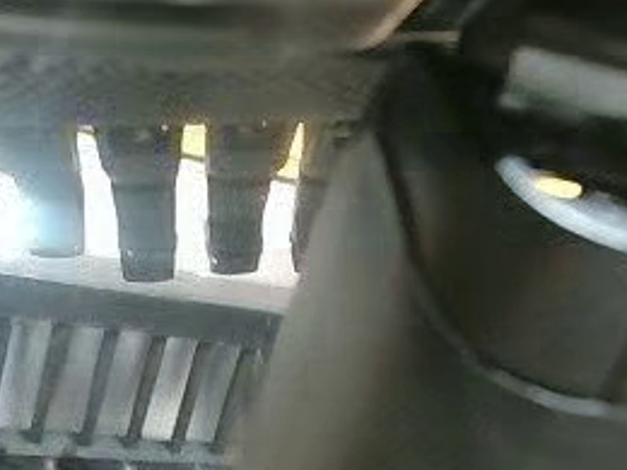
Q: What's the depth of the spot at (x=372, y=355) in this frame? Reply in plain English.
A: The spot at (x=372, y=355) has a depth from the camera of 64 mm.
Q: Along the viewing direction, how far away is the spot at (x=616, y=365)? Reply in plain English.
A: The spot at (x=616, y=365) appears at a camera distance of 57 mm.
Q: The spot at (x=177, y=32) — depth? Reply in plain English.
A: The spot at (x=177, y=32) is at a depth of 62 mm.
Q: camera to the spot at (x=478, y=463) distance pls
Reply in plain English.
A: From where the picture was taken, the spot at (x=478, y=463) is about 62 mm away.
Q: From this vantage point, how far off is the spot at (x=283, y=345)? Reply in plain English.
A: The camera is separated from the spot at (x=283, y=345) by 75 mm.
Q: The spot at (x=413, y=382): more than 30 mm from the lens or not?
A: Yes.
